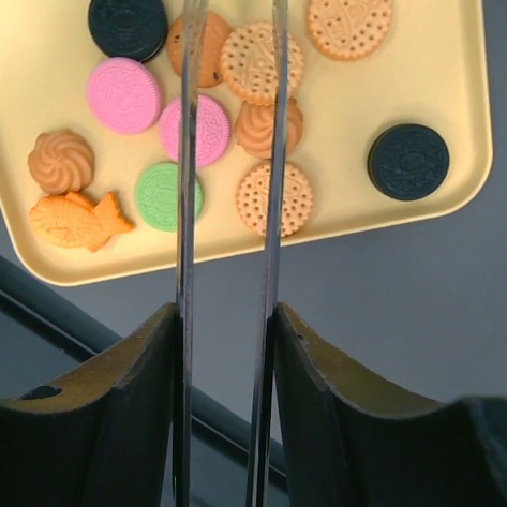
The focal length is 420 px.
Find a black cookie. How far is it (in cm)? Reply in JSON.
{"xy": [408, 159], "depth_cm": 25.1}
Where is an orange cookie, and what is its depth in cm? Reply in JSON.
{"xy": [348, 24], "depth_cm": 23.8}
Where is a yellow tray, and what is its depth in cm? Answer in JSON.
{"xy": [25, 54], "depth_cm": 26.0}
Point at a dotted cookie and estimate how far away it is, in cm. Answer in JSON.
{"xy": [253, 190], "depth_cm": 26.2}
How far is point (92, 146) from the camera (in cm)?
27.2
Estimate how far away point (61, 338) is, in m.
0.32
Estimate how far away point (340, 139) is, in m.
0.26
